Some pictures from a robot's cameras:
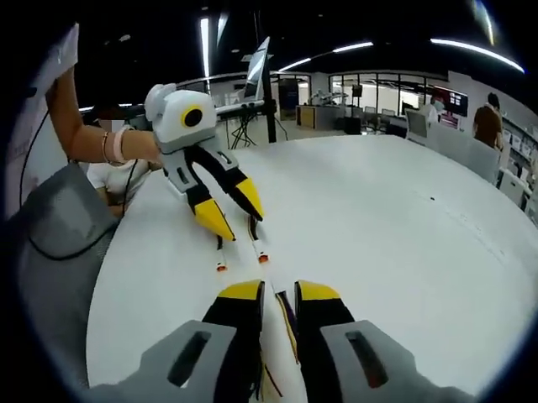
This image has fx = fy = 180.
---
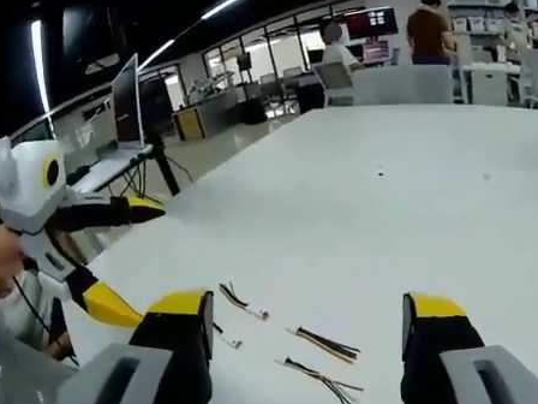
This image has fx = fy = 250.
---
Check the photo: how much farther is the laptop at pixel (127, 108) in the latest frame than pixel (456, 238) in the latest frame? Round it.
35 cm.

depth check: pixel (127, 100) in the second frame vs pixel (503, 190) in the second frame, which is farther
Pixel (127, 100) in the second frame.

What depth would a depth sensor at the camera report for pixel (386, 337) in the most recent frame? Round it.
20 cm.

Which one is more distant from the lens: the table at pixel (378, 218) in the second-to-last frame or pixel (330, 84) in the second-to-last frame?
Pixel (330, 84) in the second-to-last frame.

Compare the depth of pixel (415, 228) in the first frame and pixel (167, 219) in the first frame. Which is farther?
Pixel (167, 219) in the first frame.

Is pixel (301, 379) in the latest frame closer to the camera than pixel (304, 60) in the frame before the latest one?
Yes.

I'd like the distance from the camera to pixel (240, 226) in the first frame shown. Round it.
23 cm.

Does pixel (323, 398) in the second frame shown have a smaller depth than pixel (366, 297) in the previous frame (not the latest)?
No.

